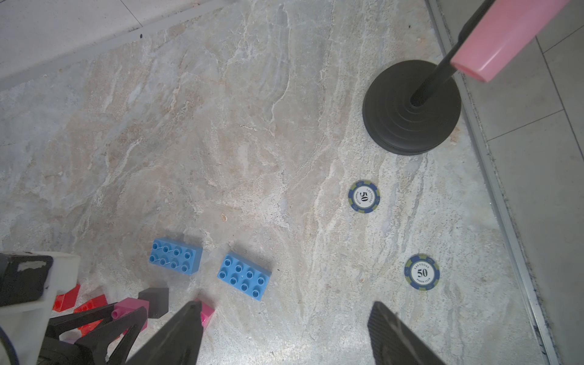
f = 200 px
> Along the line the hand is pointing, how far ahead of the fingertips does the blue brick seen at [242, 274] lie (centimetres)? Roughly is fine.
13 centimetres.
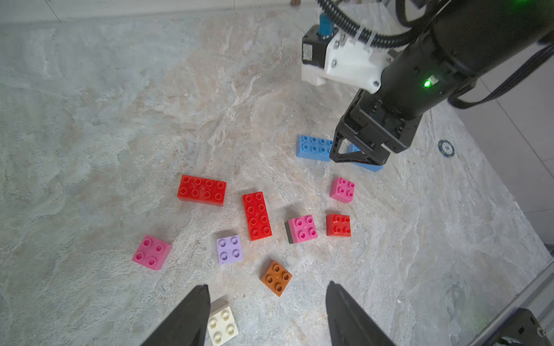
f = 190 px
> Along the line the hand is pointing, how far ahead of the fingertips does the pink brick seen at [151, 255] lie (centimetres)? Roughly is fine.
11 centimetres.
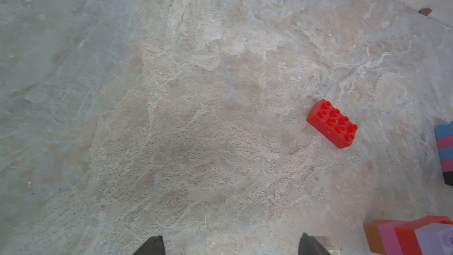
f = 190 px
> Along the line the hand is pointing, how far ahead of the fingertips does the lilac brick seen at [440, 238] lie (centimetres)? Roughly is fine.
5 centimetres.
